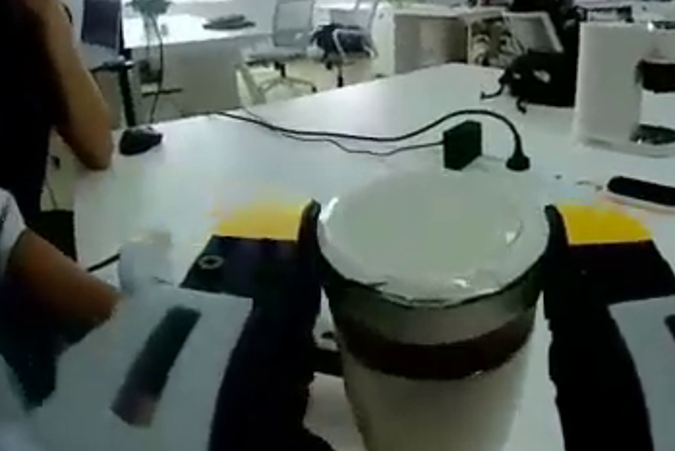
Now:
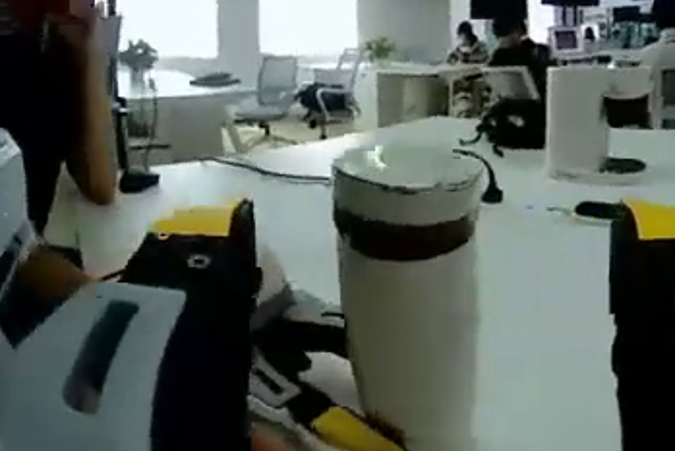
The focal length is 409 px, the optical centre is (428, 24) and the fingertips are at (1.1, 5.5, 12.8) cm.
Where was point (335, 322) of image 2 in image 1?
[336, 345]
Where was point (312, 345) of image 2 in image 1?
[316, 366]
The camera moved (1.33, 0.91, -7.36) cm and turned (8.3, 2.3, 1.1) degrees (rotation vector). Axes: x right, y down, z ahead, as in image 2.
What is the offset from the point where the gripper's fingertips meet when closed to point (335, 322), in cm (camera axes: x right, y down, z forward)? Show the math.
In image 1: (336, 345)
Lens distortion: too large to triangulate
Estimated depth ≈ 22.2 cm
Right of the camera ≈ -6.5 cm
Down from the camera ≈ 20.7 cm
From the fingertips = (right, down, depth) − fingertips = (-6.5, 20.7, 22.2) − (1.1, 5.5, 12.8) = (-7.6, 15.2, 9.4) cm
If I closed now, would that point be between the fingertips? no
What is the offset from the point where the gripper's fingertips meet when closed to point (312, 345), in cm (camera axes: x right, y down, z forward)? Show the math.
In image 1: (316, 366)
Lens distortion: too large to triangulate
Estimated depth ≈ 21.3 cm
Right of the camera ≈ -8.2 cm
Down from the camera ≈ 22.7 cm
From the fingertips = (right, down, depth) − fingertips = (-8.2, 22.7, 21.3) − (1.1, 5.5, 12.8) = (-9.3, 17.2, 8.5) cm
If I closed now, would that point be between the fingertips? no
